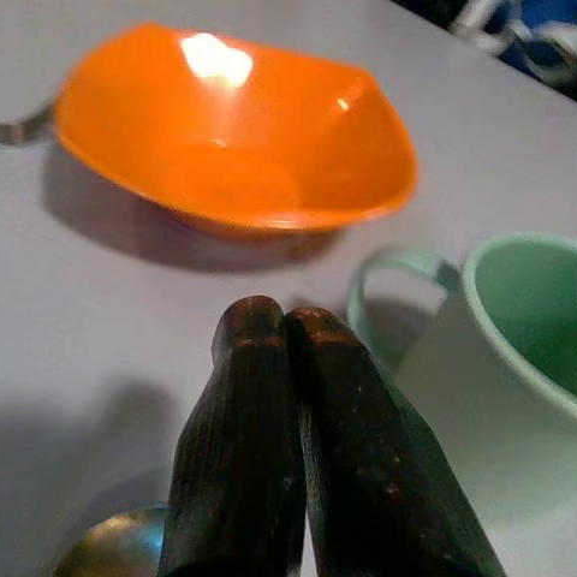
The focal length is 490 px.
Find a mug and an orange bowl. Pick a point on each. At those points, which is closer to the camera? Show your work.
Mug: pixel (516, 373), depth ≈ 13.7 cm
Orange bowl: pixel (241, 135), depth ≈ 32.0 cm
Compare the depths: 13.7 < 32.0
Closer to the camera: mug
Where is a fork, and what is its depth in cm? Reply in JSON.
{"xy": [30, 129], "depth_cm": 29.3}
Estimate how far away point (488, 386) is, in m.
0.146
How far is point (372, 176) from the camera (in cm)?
26.7
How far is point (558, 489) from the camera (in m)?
0.156
